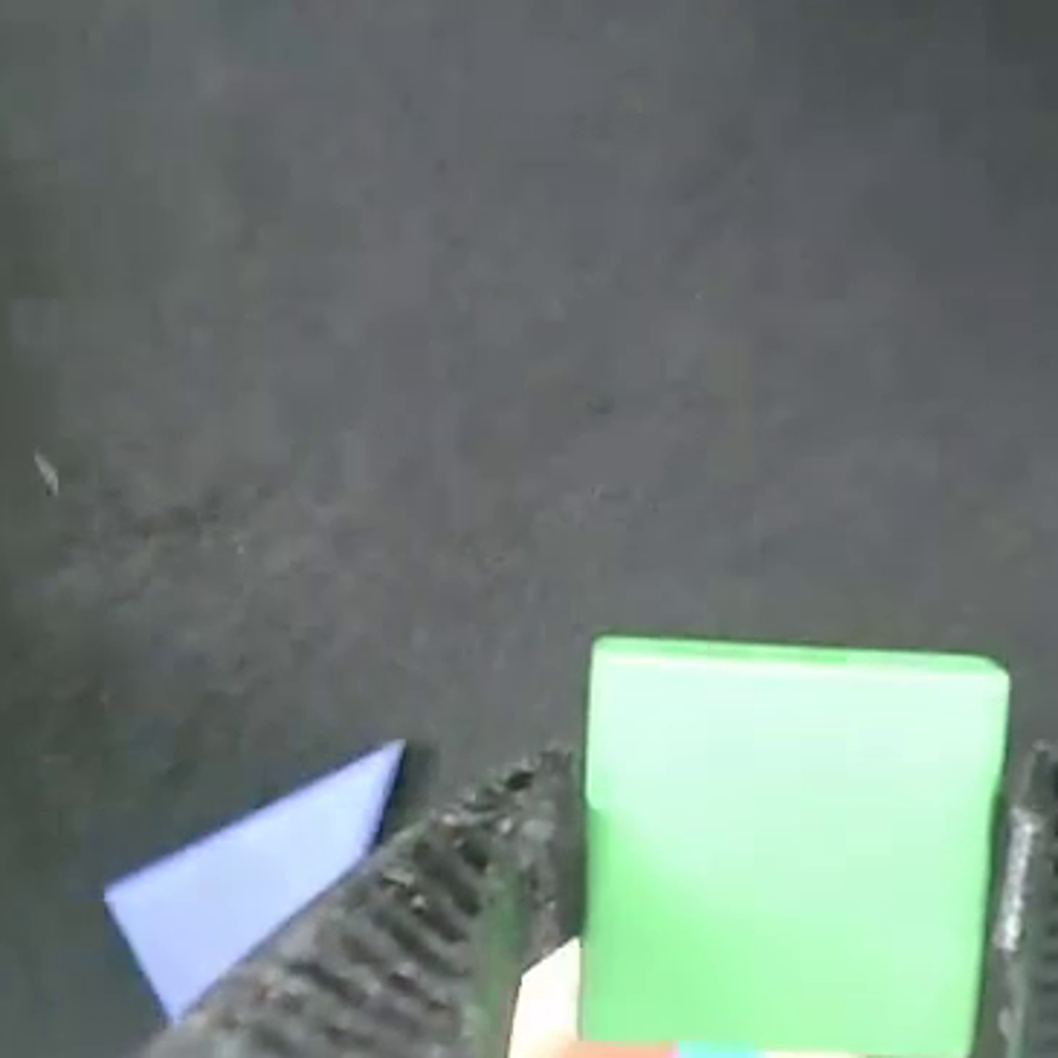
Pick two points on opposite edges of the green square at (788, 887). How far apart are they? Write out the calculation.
True size ~ 4.0 cm
Endpoints: (780, 1049), (801, 646)
Apparent size = sqrt((801 - 780)**2 + (1049 - 646)**2) = 404 px
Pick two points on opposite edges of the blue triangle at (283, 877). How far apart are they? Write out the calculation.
True size ~ 4.1 cm
Endpoints: (134, 956), (375, 829)
Apparent size = sqrt((375 - 134)**2 + (956 - 829)**2) = 272 px
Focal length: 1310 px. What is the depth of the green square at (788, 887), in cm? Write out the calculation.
Distance = focal length * true size / apparent size = 1310 * 4.0 / 404 = 13.0 cm
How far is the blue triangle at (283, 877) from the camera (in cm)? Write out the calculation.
Distance = focal length * true size / apparent size = 1310 * 4.1 / 272 = 19.7 cm
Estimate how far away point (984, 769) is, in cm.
12.4
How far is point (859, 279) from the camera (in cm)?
20.9
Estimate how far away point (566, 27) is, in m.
0.206
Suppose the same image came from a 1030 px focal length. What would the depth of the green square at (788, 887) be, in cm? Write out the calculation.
Distance = focal length * true size / apparent size = 1030 * 4.0 / 404 = 10.2 cm
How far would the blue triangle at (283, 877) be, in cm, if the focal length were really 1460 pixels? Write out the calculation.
Distance = focal length * true size / apparent size = 1460 * 4.1 / 272 = 22.0 cm
